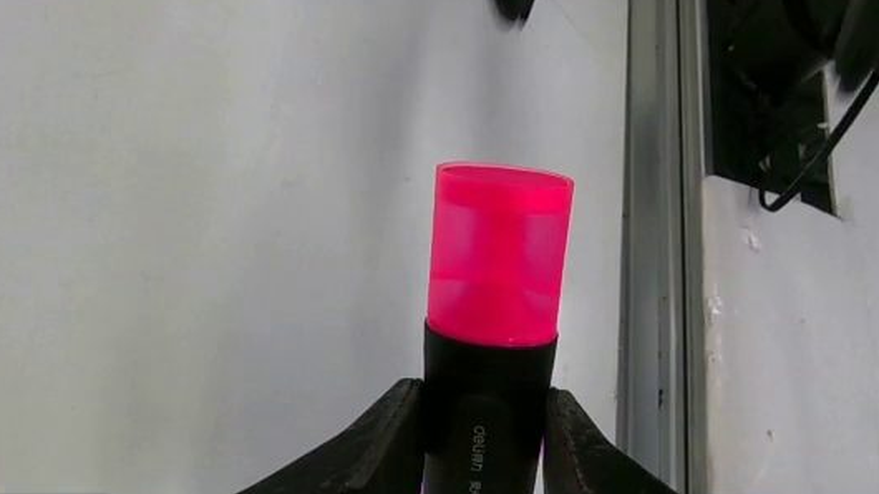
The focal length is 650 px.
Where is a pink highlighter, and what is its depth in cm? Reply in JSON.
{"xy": [500, 239], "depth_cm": 11.8}
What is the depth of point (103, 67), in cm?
31.0
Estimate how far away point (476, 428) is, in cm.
13.4
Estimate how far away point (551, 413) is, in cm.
13.2
